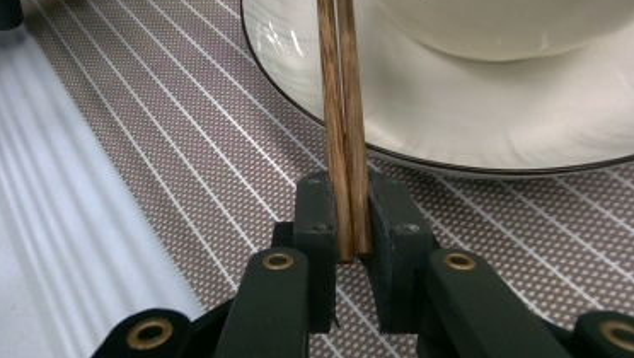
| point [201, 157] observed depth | 15 cm |
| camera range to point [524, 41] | 10 cm |
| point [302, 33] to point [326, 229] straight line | 11 cm |
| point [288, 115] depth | 15 cm |
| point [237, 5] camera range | 19 cm |
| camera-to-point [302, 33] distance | 16 cm |
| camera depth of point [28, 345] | 13 cm |
